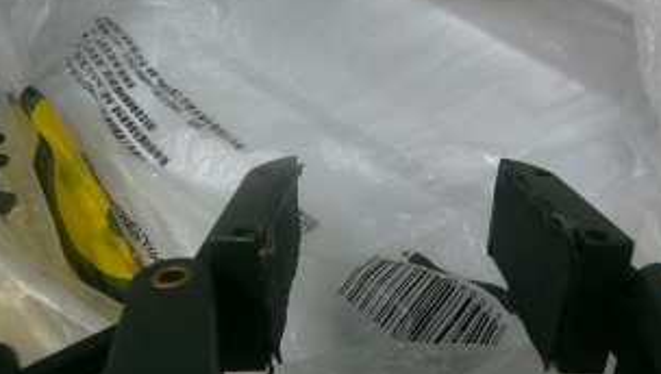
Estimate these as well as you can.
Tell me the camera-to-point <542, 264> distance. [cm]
approximately 7.7 cm

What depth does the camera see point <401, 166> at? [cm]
approximately 15.0 cm

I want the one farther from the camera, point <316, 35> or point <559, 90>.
point <316, 35>

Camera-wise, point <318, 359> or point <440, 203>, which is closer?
point <318, 359>

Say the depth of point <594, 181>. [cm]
approximately 14.2 cm

